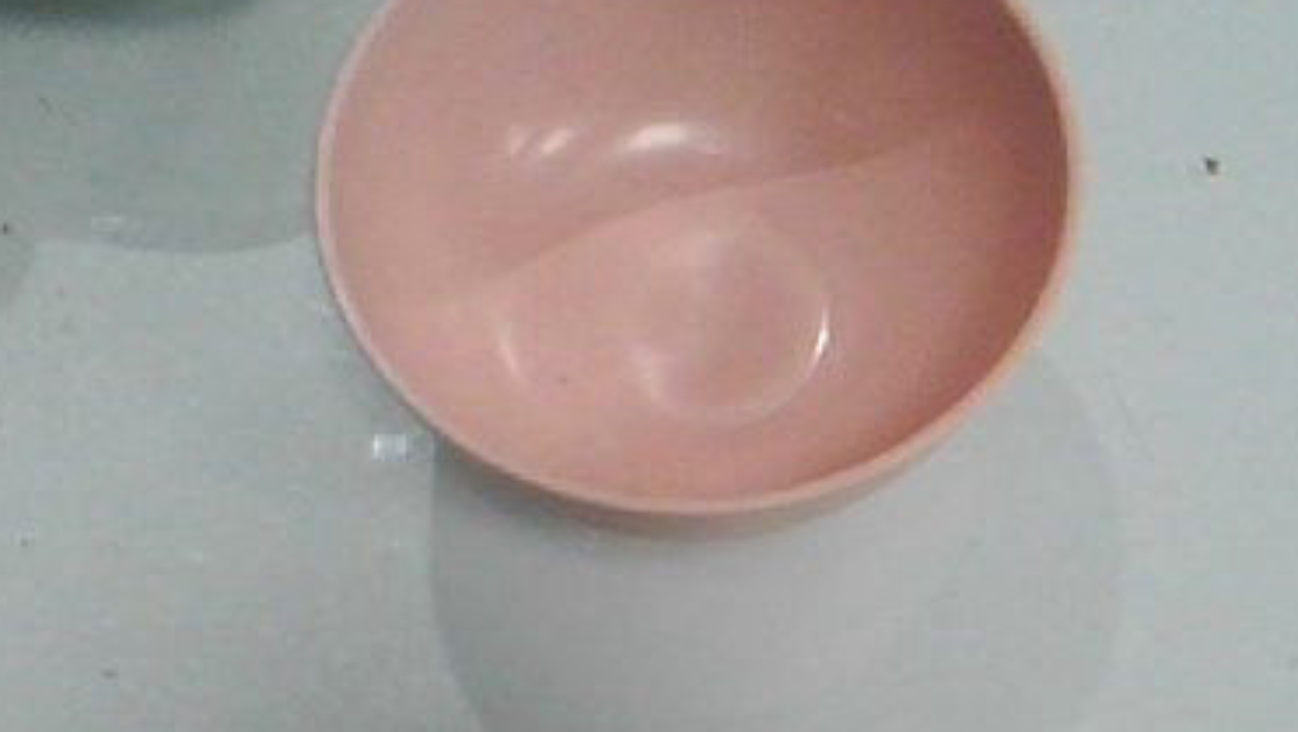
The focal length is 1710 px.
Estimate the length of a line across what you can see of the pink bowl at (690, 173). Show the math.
Physical size ~ 13.3 cm
Edge pixels: (320, 187), (1068, 187)
Apparent size = 1068 - 320 = 748 px
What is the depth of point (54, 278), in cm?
36.5
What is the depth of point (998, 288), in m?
0.300
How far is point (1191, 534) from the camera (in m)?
0.332
